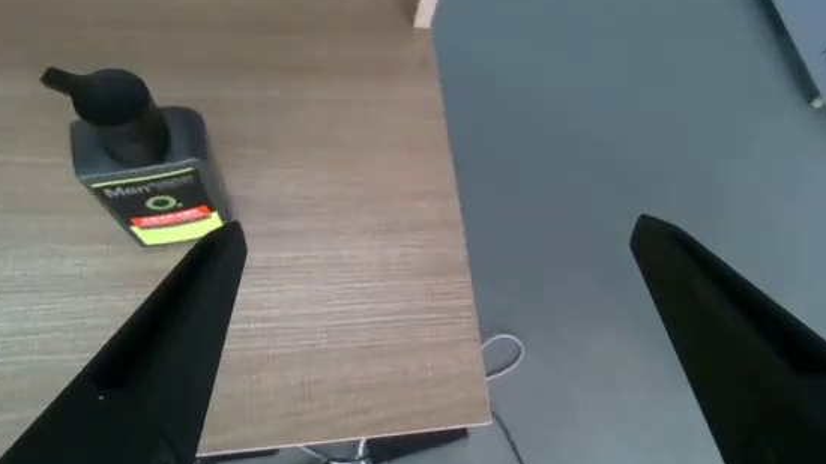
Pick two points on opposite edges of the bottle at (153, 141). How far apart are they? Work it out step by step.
Real span ≈ 6.5 cm
Edges: (75, 170), (204, 123)
Span in pixels = √((204 − 75)² + (170 − 123)²) = 137 px
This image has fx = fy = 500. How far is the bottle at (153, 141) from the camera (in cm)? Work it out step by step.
Distance = focal length × real span / span in pixels = 500 × 6.5 / 137 = 23.7 cm
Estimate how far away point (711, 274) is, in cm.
9.5
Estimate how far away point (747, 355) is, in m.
0.081
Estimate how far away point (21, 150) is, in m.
0.313
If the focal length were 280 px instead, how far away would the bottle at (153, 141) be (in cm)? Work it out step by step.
Distance = focal length × real span / span in pixels = 280 × 6.5 / 137 = 13.3 cm
